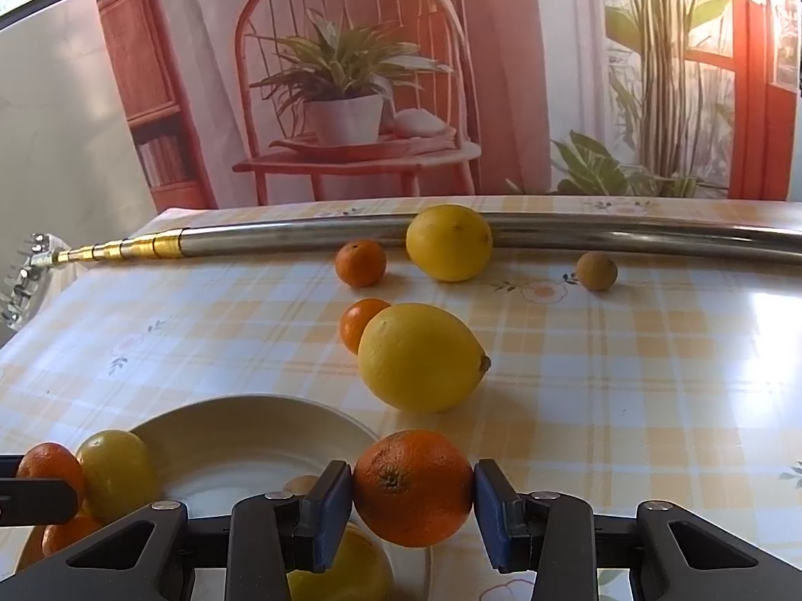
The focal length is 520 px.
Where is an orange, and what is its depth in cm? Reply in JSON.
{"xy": [415, 486], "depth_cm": 13.3}
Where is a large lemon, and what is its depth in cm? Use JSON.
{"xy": [420, 357], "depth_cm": 24.1}
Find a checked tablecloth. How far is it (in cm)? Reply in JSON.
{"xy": [713, 387], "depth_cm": 24.8}
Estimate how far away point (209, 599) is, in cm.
18.4
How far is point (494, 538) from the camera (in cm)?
10.1
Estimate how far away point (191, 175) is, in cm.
94.5
